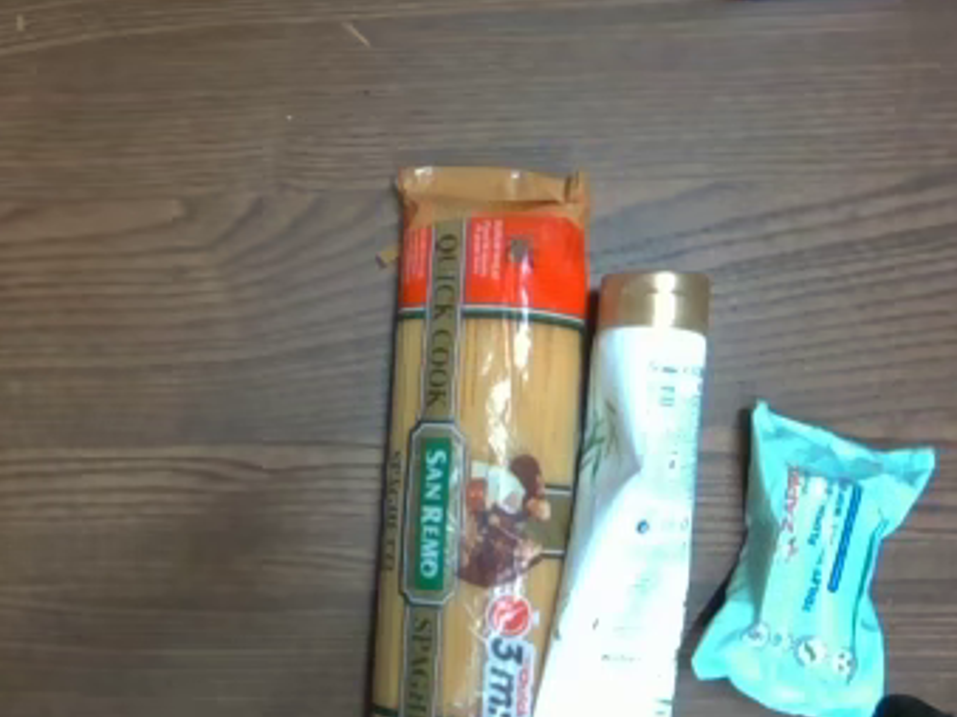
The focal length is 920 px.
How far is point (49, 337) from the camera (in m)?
0.455
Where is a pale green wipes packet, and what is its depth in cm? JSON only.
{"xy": [794, 645], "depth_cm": 39.6}
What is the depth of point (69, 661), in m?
0.443
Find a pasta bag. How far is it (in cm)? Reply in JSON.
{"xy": [481, 453], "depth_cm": 40.2}
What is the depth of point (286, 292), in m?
0.450
